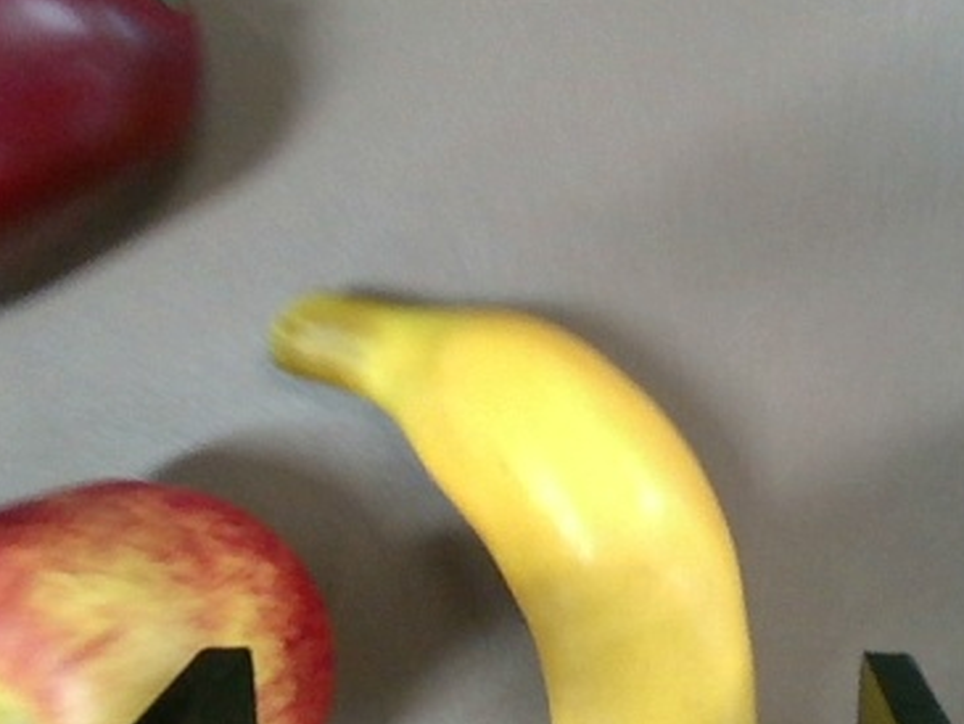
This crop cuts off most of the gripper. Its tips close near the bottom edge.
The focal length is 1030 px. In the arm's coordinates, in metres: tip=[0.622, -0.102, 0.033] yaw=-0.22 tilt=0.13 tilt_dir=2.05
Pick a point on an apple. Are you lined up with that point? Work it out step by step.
Apple: pixel (46, 643)
Where the gripper would land: (560, 701)
Offset right in the image ≈ -0.070 m
Offset up in the image ≈ 0.018 m
Image right, in the arm's axes = (cos(yaw), sin(yaw)) = (cos(-0.22), sin(-0.22)) = (0.976, -0.218)
Image up, in the arm's axes = (-sin(yaw), cos(yaw)) = (0.218, 0.976)
Move = offset right · image right + offset up · image up = -0.070 · (0.976, -0.218) + 0.018 · (0.218, 0.976) = (-0.064, 0.033) m
Target = tip + move = (0.622, -0.102) + (-0.064, 0.033) = (0.558, -0.069) m
Distance to move = √((-0.064)² + 0.033²) = 0.072 m
Lined up (within 0.02 m)? 0.072 ≥ 0.02, so no
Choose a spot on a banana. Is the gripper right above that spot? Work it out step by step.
Banana: pixel (600, 579)
Where the gripper would land: (560, 701)
Offset right in the image ≈ 0.008 m
Offset up in the image ≈ 0.020 m
Image right, in the arm's axes = (cos(yaw), sin(yaw)) = (cos(-0.22), sin(-0.22)) = (0.976, -0.218)
Image up, in the arm's axes = (-sin(yaw), cos(yaw)) = (0.218, 0.976)
Move = offset right · image right + offset up · image up = 0.008 · (0.976, -0.218) + 0.020 · (0.218, 0.976) = (0.012, 0.018) m
Target = tip + move = (0.622, -0.102) + (0.012, 0.018) = (0.634, -0.084) m
Distance to move = √(0.012² + 0.018²) = 0.022 m
Lined up (within 0.02 m)? 0.022 ≥ 0.02, so no
